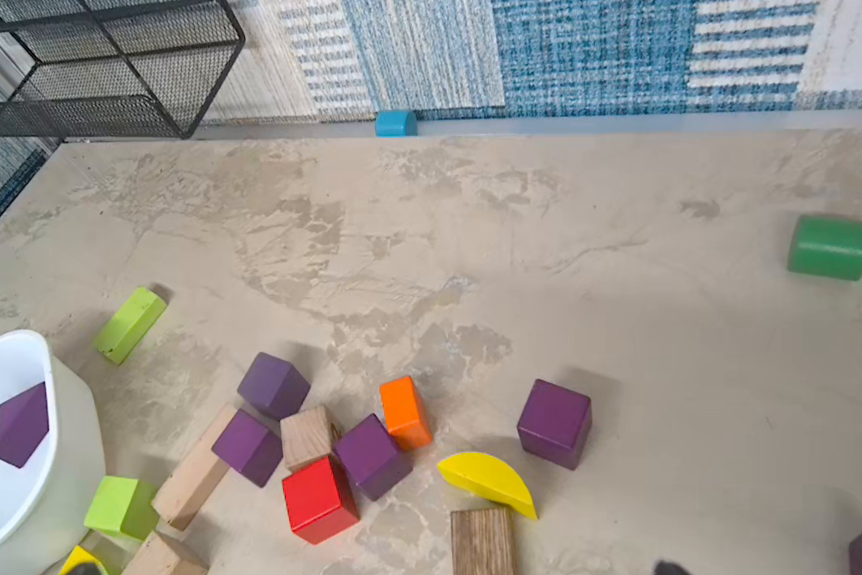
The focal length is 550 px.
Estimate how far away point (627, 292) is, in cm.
34.0
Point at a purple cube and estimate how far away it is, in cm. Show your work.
Location: (557, 415)
Endpoints: (523, 411), (586, 435)
Apparent size = √((586 - 523)² + (435 - 411)²) = 67 px
Real size ≈ 3.2 cm
Distance from the camera = focal length × real size / apparent size = 550 × 3.2 / 67 = 26.3 cm
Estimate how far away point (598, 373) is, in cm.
31.8
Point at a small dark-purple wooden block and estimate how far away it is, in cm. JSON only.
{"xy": [21, 429], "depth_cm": 41.6}
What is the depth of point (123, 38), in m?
0.574
